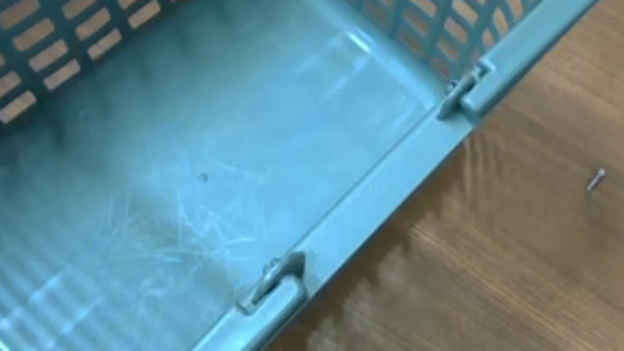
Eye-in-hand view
Operator: Is the point at (300, 235) in excess of 100 centimeters from the lens?
Robot: no
Operator: Camera distance of the point at (131, 55)?
Robot: approximately 55.1 centimeters
Operator: How far off is the point at (133, 68) from the point at (505, 282)?
Robot: approximately 32.1 centimeters
Operator: For this image, is the point at (486, 157) less than 20 centimeters away from the camera?
Robot: no
Operator: Is it the point at (198, 42) or the point at (206, 323) that's farther from the camera?
Robot: the point at (198, 42)
Operator: At what distance from the camera does the point at (505, 282) appear?
Robot: approximately 51.6 centimeters
Operator: Quick one: depth of the point at (133, 68)?
Robot: approximately 55.1 centimeters
